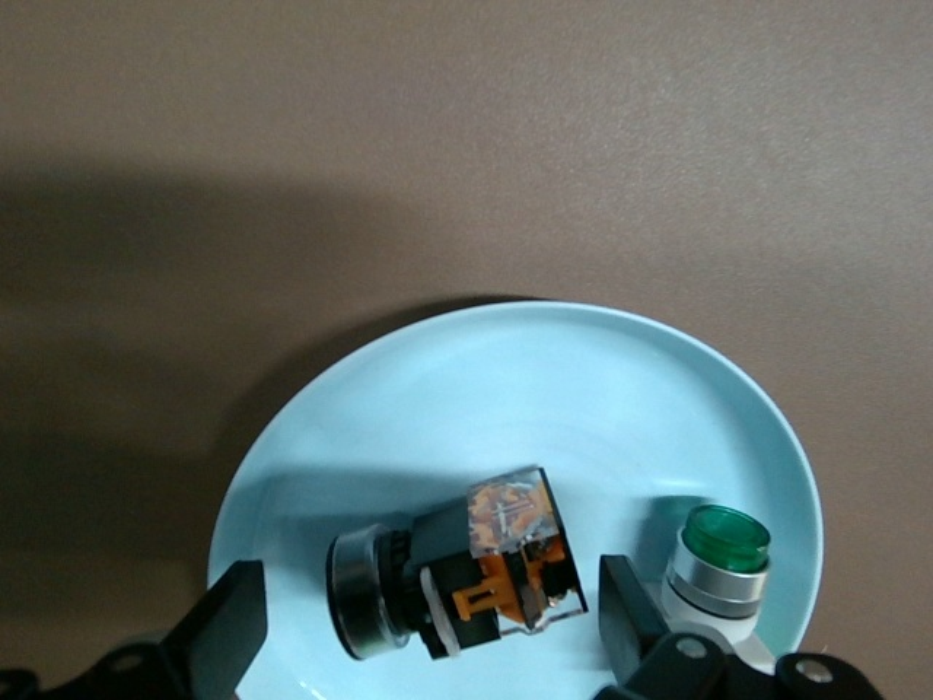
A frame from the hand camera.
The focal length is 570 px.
left/right + up/down from the gripper axis to the light blue plate at 646,426
I need it in meters.

right by 0.064; up by 0.040

What is the projected distance from the fingertips to the light blue plate at 646,426 along the approach direction? I need it in meters.

0.012

